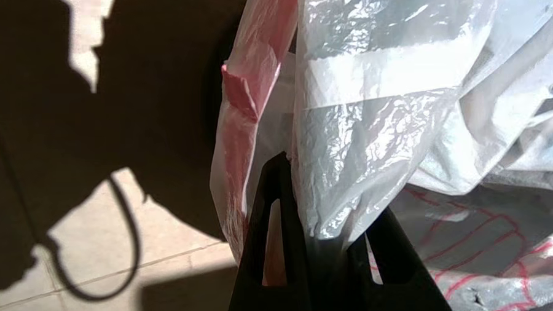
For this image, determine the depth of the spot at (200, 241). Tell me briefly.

Somewhere near 0.38m.

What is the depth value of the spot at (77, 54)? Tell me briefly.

0.32m, roughly.

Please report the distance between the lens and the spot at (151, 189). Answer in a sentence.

It's 0.36m away.

